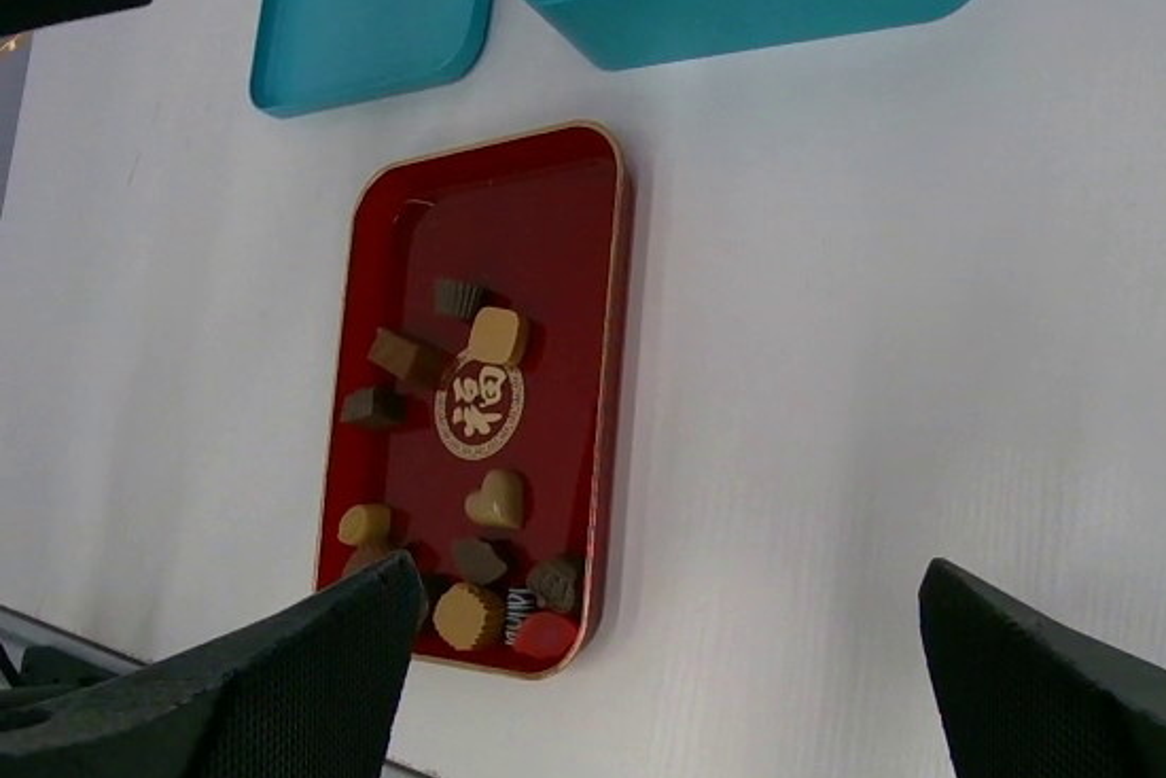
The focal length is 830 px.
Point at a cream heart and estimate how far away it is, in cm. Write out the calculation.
Location: (497, 505)
Edge pixels: (467, 499), (522, 499)
Apparent size = 522 - 467 = 55 px
True size: about 2.6 cm
Distance from the camera = focal length * true size / apparent size = 830 * 2.6 / 55 = 39.2 cm
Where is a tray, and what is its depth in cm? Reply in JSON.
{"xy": [524, 215], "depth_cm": 39.3}
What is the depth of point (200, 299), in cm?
52.2
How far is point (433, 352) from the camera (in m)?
0.402
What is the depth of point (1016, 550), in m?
0.271
